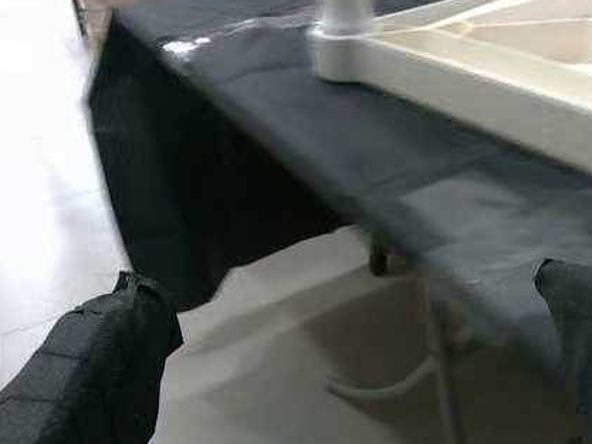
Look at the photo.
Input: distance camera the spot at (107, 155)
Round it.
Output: around 0.88 m
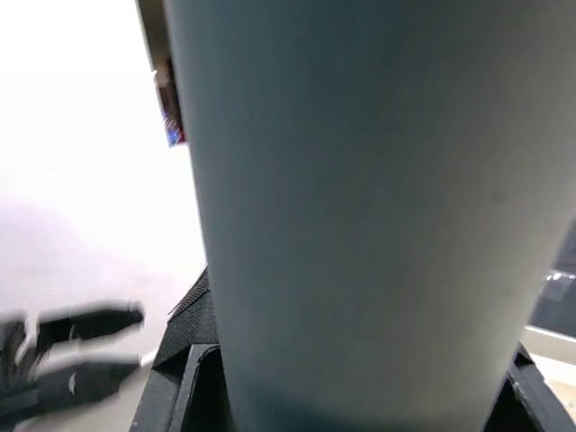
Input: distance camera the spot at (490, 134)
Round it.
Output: around 0.05 m
